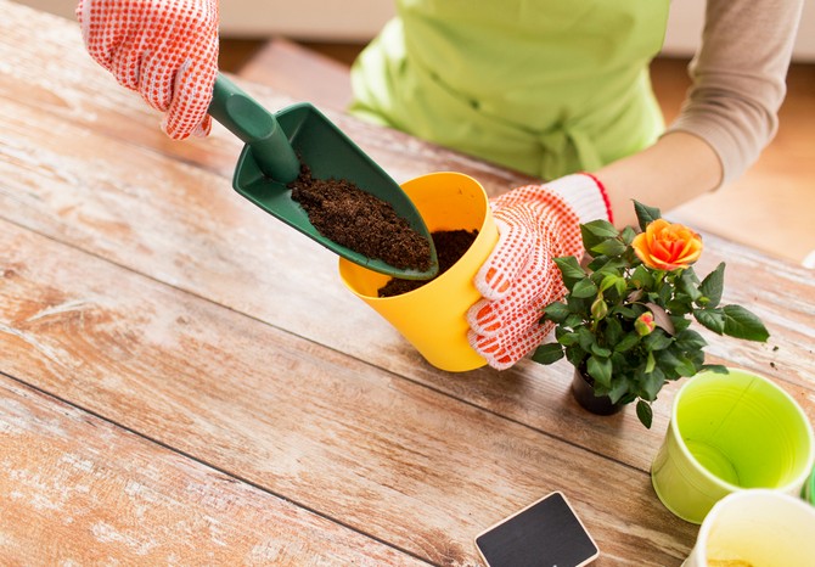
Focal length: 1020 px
- breadth of the rose plant: 0.141 m.
- the green garden trowel grasp width: 0.081 m.
- the yellow flower pot at (449, 288) - width: 0.137 m.
- Euclidean distance the rose plant at (640, 309) to the gardening glove at (530, 264): 0.101 m.
